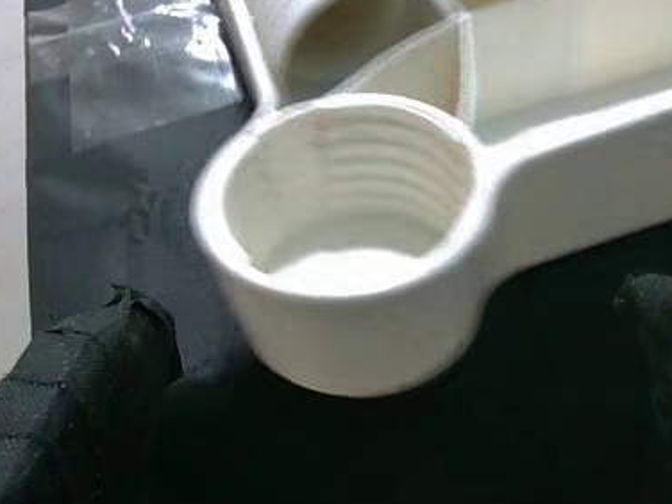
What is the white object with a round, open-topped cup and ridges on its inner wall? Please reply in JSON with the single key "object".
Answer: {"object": "white cup-shaped part with a ridged interior"}
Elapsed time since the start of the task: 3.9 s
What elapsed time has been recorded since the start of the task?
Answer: 3.9 seconds
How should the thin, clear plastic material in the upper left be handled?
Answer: It should be pinched gently by an edge and lifted slowly, as thin plastic can crease or tear easily.
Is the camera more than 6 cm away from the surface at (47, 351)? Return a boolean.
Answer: True
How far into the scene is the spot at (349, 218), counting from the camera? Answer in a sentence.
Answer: The depth is 18.1 cm.
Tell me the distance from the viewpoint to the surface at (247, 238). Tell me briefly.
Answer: Around 16.1 cm.
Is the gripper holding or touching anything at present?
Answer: The gripper does not appear to be holding anything, as its dark fingers are spread apart.
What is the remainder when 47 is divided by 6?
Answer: The remainder when 47 is divided by 6 is 5.
